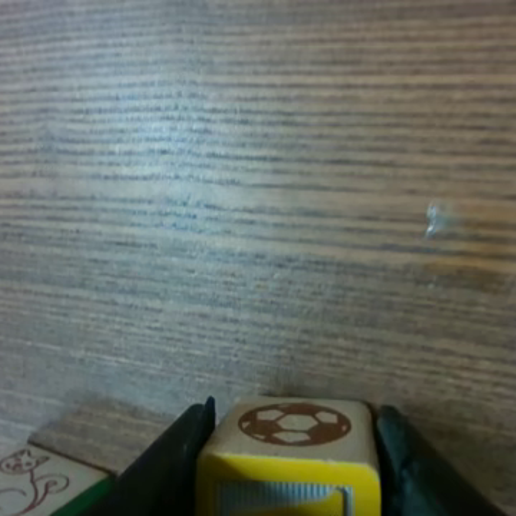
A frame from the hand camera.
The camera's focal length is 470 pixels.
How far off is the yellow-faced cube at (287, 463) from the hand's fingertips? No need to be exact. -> Distance is 2 cm.
